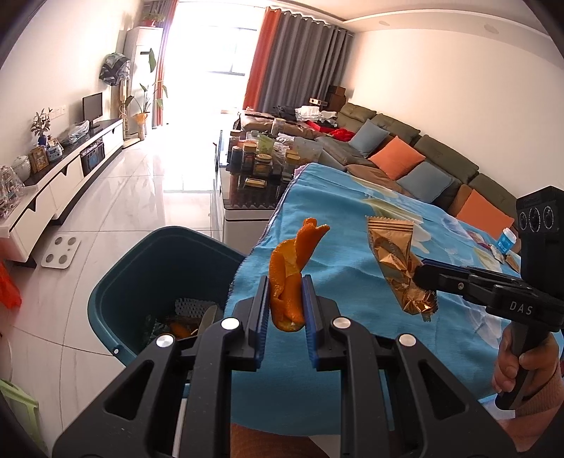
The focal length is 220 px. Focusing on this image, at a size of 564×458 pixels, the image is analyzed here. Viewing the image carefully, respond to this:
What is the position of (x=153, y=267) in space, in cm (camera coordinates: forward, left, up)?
(27.3, 19.3, -5.9)

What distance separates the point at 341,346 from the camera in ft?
0.224

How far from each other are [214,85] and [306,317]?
431.3cm

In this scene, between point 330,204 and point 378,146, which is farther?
point 378,146

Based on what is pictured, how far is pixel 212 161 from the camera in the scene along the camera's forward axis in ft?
7.327

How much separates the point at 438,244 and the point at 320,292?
29.7cm

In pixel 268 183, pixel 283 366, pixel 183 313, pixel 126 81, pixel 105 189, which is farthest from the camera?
pixel 126 81

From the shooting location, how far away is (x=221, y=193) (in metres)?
0.988

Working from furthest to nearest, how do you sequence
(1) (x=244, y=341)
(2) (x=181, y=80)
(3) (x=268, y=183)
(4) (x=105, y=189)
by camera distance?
(2) (x=181, y=80)
(4) (x=105, y=189)
(3) (x=268, y=183)
(1) (x=244, y=341)

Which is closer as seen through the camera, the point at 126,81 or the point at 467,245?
the point at 467,245

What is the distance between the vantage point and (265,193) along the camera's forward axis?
41.70 inches

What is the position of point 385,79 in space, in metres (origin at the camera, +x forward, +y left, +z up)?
(2.434, -1.494, 2.198)

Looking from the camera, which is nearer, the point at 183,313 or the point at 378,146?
the point at 183,313

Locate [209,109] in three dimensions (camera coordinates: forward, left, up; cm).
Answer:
(349.4, 142.5, 222.9)

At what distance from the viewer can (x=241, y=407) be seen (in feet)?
0.334

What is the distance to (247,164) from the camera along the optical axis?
1145 millimetres

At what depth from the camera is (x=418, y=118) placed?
2.011 metres

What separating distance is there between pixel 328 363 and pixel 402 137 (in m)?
2.607

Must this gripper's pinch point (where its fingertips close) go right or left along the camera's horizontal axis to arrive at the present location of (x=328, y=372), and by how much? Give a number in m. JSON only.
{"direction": "right", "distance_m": 0.032}

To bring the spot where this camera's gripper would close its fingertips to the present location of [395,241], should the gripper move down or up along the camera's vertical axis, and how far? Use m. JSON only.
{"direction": "up", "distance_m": 0.024}

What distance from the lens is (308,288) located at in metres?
0.107

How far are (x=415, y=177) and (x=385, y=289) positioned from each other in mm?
1868

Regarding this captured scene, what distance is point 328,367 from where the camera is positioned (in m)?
0.064

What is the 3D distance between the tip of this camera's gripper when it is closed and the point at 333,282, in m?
0.090

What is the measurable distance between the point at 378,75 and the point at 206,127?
9.870 feet

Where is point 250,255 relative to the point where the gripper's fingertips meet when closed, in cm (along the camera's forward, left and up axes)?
(8.8, 3.5, 0.6)

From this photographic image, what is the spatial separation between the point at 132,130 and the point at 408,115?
12.582 ft
